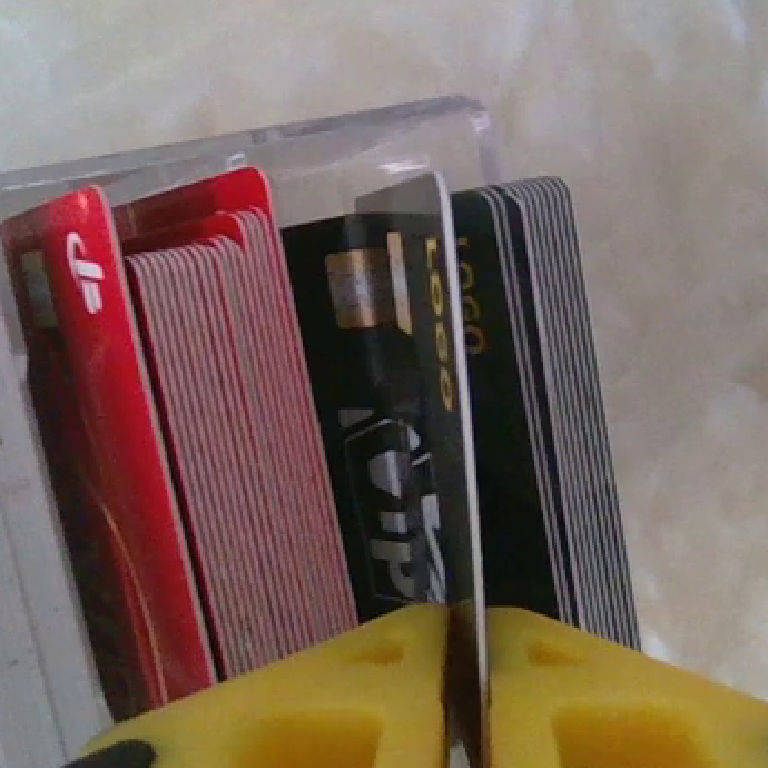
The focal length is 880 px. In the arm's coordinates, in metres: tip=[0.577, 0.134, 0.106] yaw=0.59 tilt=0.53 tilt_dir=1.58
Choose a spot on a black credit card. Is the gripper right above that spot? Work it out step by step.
Black credit card: pixel (408, 424)
Spot straight below the gripper: (407, 579)
Gap right in the picture ≈ -0.001 m
Gap up in the picture ≈ 0.021 m
Picture right, in the arm's axes = (cos(yaw), sin(yaw)) = (cos(0.59), sin(0.59)) = (0.831, 0.556)
Picture up, in the arm's axes = (-sin(yaw), cos(yaw)) = (-0.556, 0.831)
Move = gap right * picture right + gap up * picture up = -0.001 * (0.831, 0.556) + 0.021 * (-0.556, 0.831) = (-0.013, 0.017) m
New position = tip + move = (0.577, 0.134) + (-0.013, 0.017) = (0.564, 0.151) m
Length of the move = sqrt((-0.013)^2 + 0.017^2) = 0.021 m
Lined up (within 0.02 m)? 0.021 >= 0.02, so no
